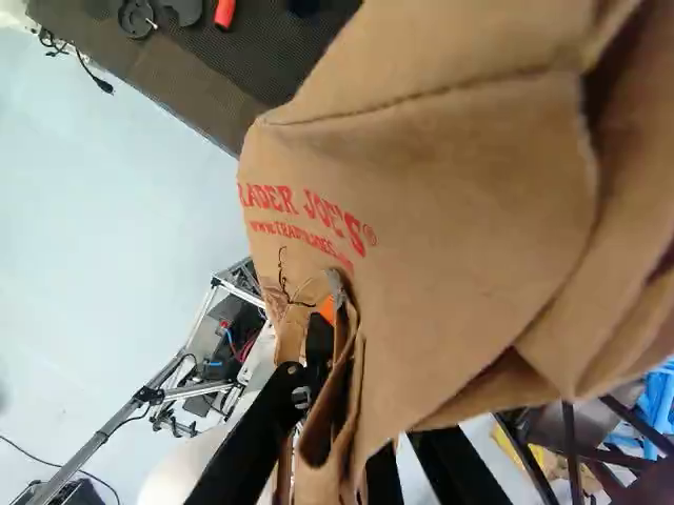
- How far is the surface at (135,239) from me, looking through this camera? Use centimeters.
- ~120.7 centimeters
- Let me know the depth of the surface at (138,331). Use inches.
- ~52.0 inches
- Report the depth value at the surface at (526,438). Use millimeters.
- ~880 millimeters
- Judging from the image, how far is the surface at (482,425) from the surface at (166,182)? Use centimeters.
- ~210.6 centimeters
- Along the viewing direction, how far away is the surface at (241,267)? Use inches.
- ~29.0 inches
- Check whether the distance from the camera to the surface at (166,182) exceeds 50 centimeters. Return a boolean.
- true
